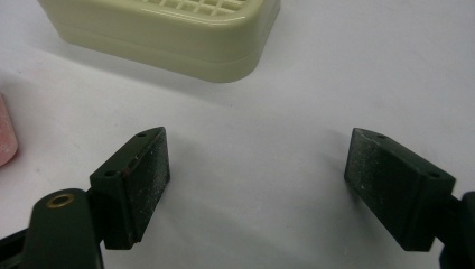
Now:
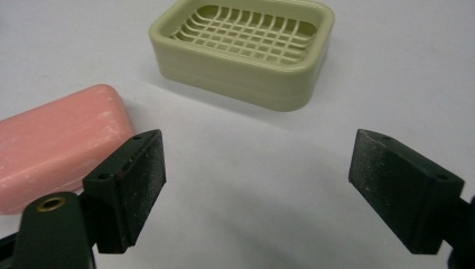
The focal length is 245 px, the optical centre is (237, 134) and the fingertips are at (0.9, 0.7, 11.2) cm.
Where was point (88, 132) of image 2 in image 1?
out of view
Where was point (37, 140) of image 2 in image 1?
out of view
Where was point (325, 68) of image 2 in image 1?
[277, 25]
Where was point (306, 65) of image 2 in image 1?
[246, 14]
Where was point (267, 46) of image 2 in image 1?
out of view
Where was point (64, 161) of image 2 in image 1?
out of view
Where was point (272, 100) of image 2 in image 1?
[207, 67]
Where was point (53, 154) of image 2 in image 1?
out of view
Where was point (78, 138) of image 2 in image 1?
out of view
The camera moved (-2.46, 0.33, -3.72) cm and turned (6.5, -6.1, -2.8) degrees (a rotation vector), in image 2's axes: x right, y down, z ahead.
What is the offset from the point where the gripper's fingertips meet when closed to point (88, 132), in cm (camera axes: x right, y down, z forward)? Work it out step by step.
In image 1: out of view, so can't triangulate
Depth by eye ≈ 13.0 cm
Right of the camera = (x - centre x) * depth / focal length = (88 - 237) * 13.0 / 245 = -7.9 cm
Down from the camera = (y - centre y) * depth / focal length = (132 - 134) * 13.0 / 245 = -0.1 cm
From the fingertips = (right, down, depth) - fingertips = (-7.9, -0.1, 13.0) - (0.9, 0.7, 11.2) = (-8.8, -0.8, 1.8) cm
Is that point where the fingertips would close? no
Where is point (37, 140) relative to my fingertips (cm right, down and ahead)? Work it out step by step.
In image 1: out of view, so can't triangulate
Depth by eye ≈ 12.8 cm
Right of the camera ≈ -10.6 cm
Down from the camera ≈ 0.3 cm
From the fingertips = (right, down, depth) - fingertips = (-10.6, 0.3, 12.8) - (0.9, 0.7, 11.2) = (-11.5, -0.4, 1.6) cm
Is that point where the fingertips would close? no
